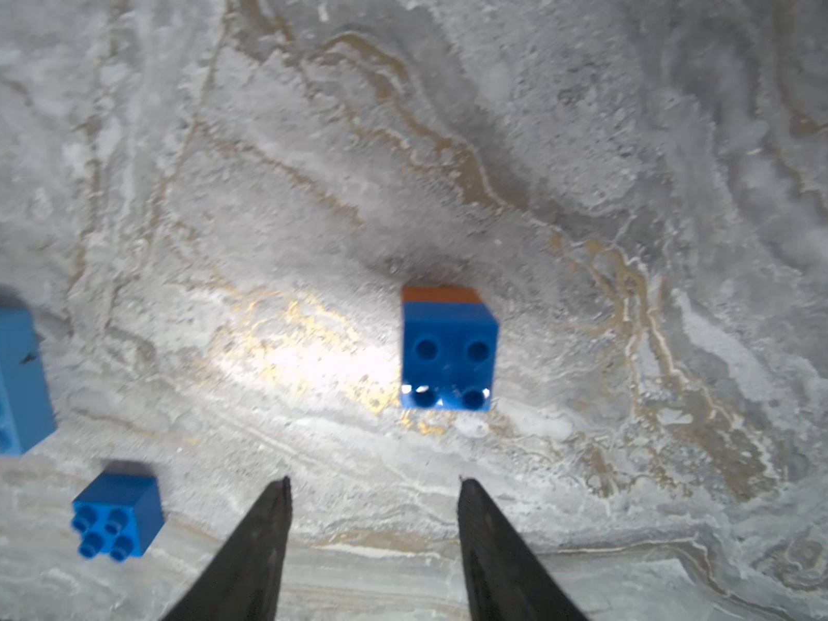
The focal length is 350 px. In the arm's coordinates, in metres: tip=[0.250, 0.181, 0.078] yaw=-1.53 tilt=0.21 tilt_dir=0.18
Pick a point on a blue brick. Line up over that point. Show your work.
Blue brick: pixel (451, 333)
Spot straight below the gripper: (383, 377)
Offset right in the picture ≈ 0.023 m
Offset up in the picture ≈ 0.037 m
Picture right, in the arm's axes = (cos(yaw), sin(yaw)) = (cos(-1.53), sin(-1.53)) = (0.041, -0.999)
Picture up, in the arm's axes = (-sin(yaw), cos(yaw)) = (0.999, 0.041)
Move = offset right * picture right + offset up * picture up = 0.023 * (0.041, -0.999) + 0.037 * (0.999, 0.041) = (0.038, -0.021) m
Target = tip + move = (0.250, 0.181) + (0.038, -0.021) = (0.288, 0.160) m
Distance to move = sqrt(0.038^2 + (-0.021)^2) = 0.043 m
Lined up before the move (within 0.02 m)? 0.043 >= 0.02, so no
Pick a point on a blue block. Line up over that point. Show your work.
Blue block: pixel (117, 520)
Spot straight below the gripper: (383, 377)
Offset right in the picture ≈ -0.131 m
Offset up in the picture ≈ -0.067 m
Picture right, in the arm's axes = (cos(yaw), sin(yaw)) = (cos(-1.53), sin(-1.53)) = (0.041, -0.999)
Picture up, in the arm's axes = (-sin(yaw), cos(yaw)) = (0.999, 0.041)
Move = offset right * picture right + offset up * picture up = -0.131 * (0.041, -0.999) + (-0.067) * (0.999, 0.041) = (-0.072, 0.128) m
Target = tip + move = (0.250, 0.181) + (-0.072, 0.128) = (0.178, 0.309) m
Distance to move = sqrt((-0.072)^2 + 0.128^2) = 0.147 m
Lined up before the move (within 0.02 m)? 0.147 >= 0.02, so no
